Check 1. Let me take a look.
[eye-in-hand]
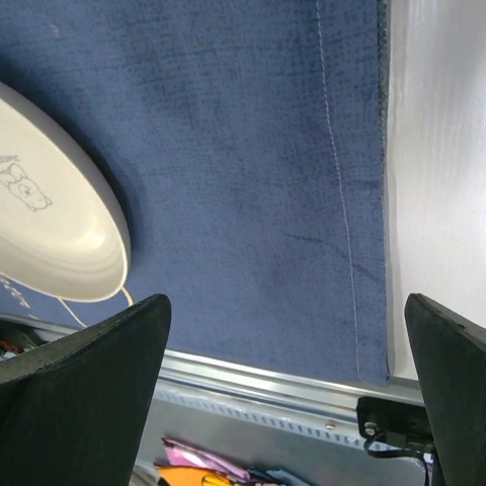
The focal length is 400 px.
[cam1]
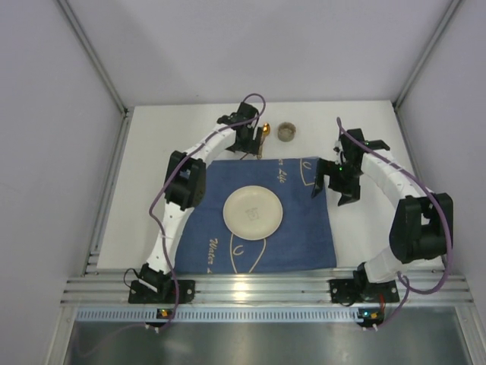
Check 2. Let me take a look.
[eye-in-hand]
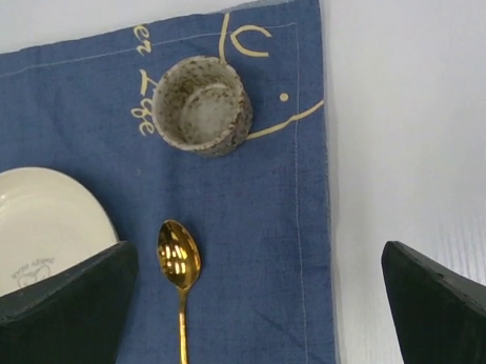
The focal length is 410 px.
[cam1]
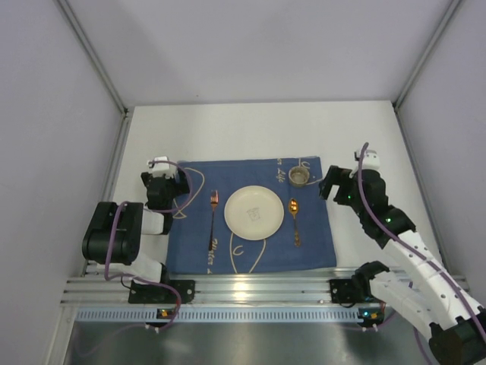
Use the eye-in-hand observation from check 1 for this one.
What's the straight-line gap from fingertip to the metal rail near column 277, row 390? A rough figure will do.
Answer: Around 11 inches to the metal rail near column 277, row 390.
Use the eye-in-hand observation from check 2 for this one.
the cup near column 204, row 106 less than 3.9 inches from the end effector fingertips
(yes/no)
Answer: no
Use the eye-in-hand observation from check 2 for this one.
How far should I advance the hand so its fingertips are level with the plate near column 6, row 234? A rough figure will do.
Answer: 5 inches or so.
